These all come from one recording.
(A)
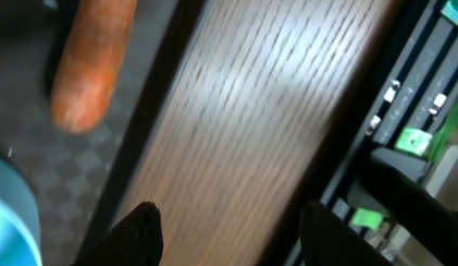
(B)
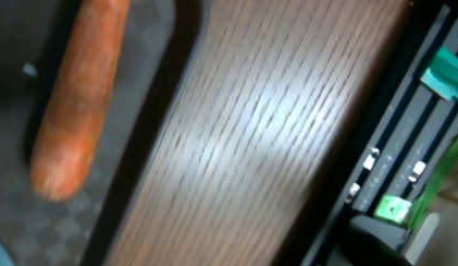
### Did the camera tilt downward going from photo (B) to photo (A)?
yes

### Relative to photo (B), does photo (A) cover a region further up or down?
down

